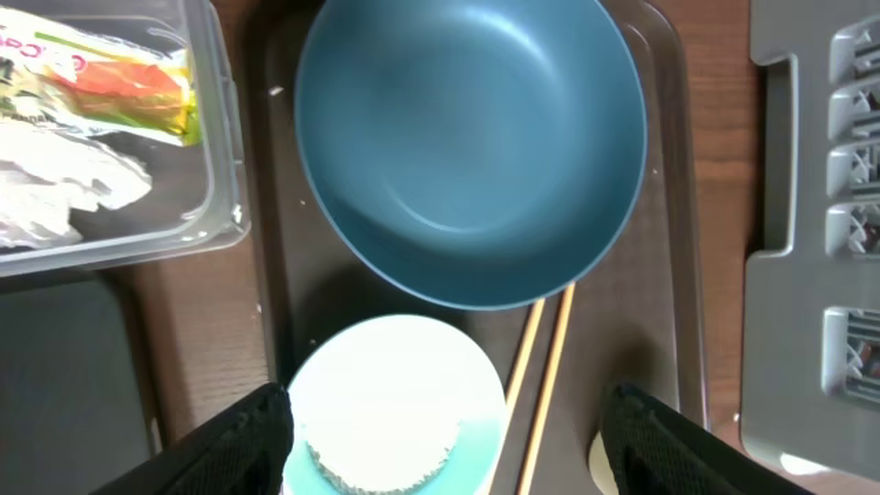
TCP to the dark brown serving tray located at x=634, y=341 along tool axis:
19.5cm.
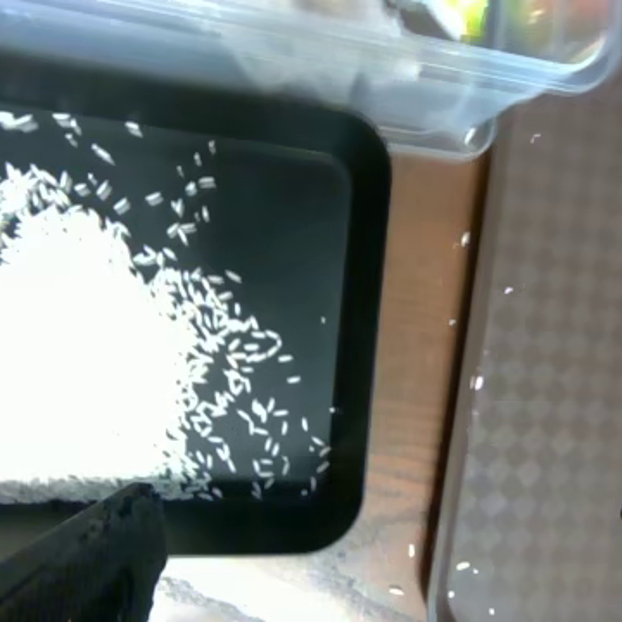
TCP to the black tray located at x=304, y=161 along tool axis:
19.8cm.
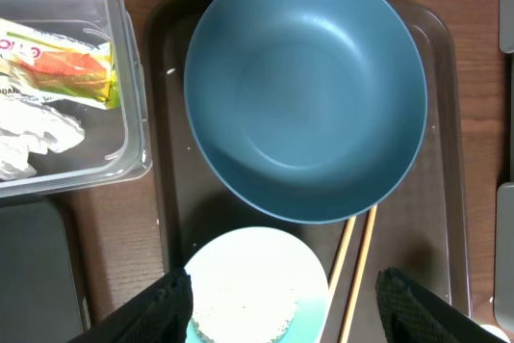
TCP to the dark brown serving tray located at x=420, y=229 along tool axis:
19.9cm.
